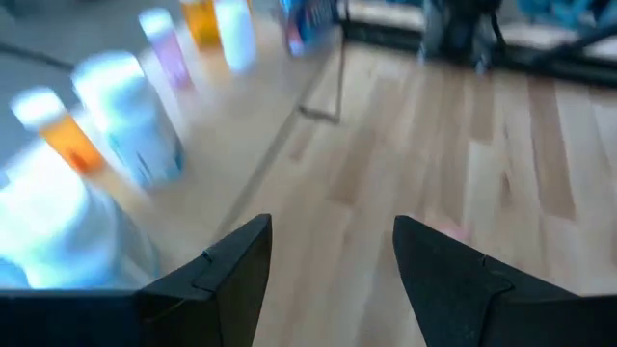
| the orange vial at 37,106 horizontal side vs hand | left |
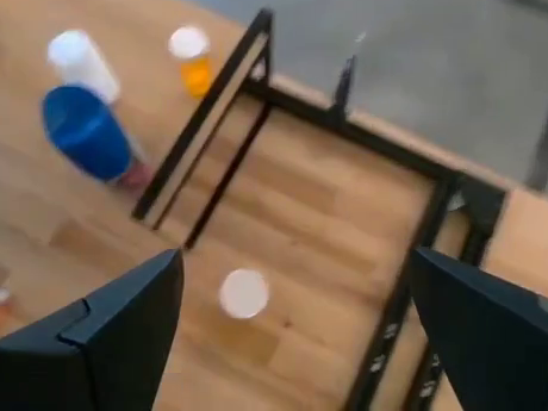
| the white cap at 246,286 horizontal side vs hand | left |
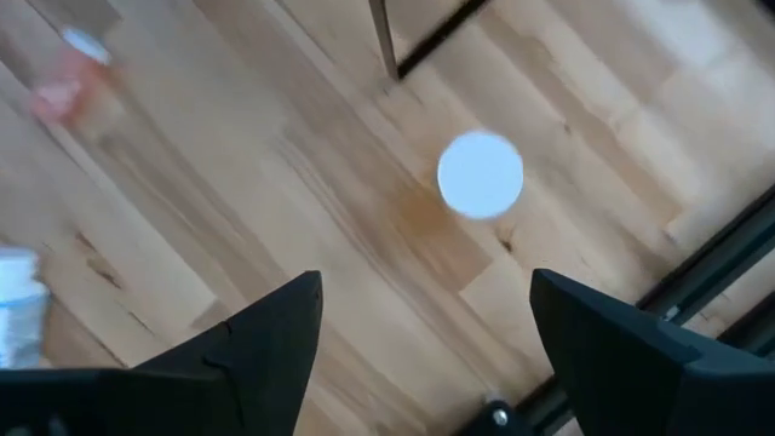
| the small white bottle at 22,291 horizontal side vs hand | left |
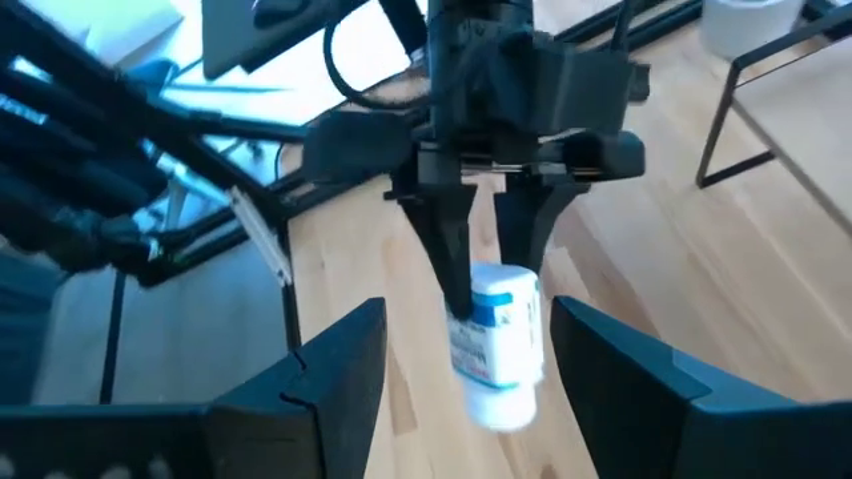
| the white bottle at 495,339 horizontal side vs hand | right |
